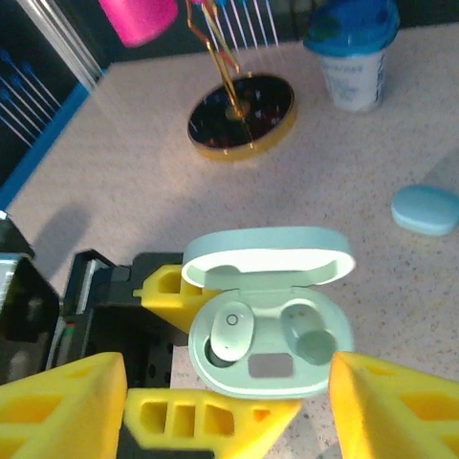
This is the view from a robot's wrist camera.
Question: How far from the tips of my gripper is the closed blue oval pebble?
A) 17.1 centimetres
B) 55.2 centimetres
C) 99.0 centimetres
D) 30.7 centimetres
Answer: D

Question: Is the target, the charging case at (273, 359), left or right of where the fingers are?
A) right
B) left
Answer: A

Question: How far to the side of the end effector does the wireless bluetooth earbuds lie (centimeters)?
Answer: right by 0.2 centimetres

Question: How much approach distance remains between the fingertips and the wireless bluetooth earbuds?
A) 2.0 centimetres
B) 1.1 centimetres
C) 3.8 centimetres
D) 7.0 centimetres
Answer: C

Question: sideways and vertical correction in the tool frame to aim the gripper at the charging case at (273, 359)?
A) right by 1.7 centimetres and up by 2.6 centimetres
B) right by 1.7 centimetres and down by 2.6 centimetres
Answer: B

